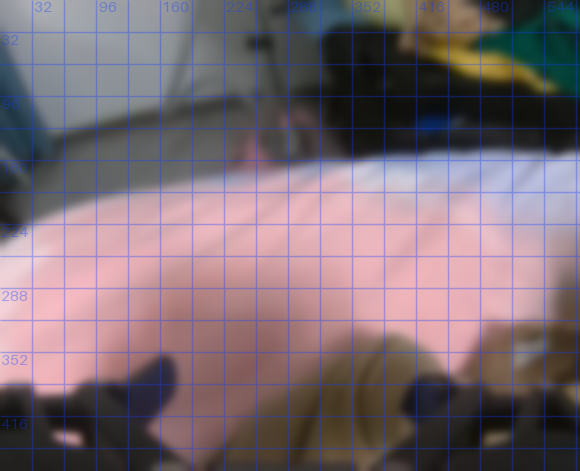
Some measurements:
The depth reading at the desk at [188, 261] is 177 mm.
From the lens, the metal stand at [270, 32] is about 575 mm away.
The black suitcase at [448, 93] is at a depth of 662 mm.
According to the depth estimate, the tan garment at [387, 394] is 115 mm from the camera.
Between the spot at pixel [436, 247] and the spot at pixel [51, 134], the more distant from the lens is the spot at pixel [51, 134].
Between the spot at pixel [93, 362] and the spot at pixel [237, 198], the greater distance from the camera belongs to the spot at pixel [237, 198].
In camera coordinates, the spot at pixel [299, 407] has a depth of 140 mm.
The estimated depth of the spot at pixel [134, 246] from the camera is 181 mm.
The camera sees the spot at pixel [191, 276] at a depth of 173 mm.
